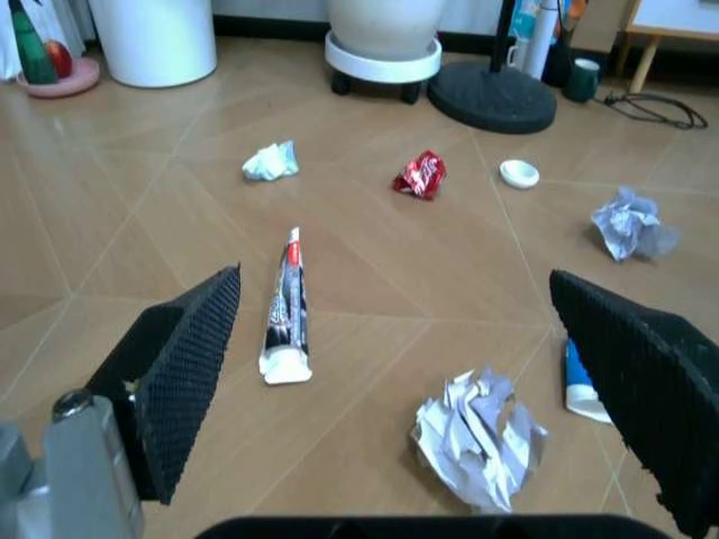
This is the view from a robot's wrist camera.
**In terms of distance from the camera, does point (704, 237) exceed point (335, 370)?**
yes

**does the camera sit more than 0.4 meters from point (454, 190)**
yes

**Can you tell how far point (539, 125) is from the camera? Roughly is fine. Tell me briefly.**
About 1.08 meters from the camera.

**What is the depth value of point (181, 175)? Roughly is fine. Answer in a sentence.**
That's 0.84 meters.

